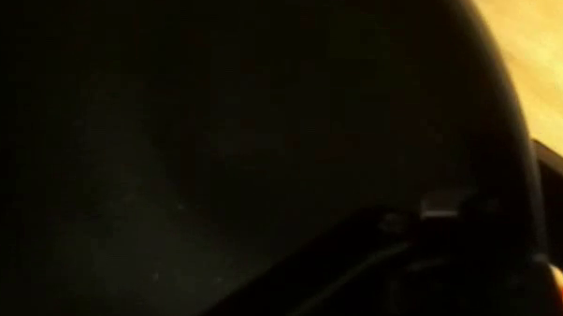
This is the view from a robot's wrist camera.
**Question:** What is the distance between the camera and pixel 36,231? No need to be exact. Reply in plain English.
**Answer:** 22 cm.

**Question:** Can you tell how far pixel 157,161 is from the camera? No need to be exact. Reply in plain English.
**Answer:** The camera is 22 cm from pixel 157,161.

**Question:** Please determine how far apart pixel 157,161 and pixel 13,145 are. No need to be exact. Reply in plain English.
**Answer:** roughly 4 cm

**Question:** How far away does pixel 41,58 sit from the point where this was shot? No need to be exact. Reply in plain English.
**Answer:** Roughly 20 cm.

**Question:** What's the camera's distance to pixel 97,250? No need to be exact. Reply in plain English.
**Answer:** Pixel 97,250 sits about 22 cm away.

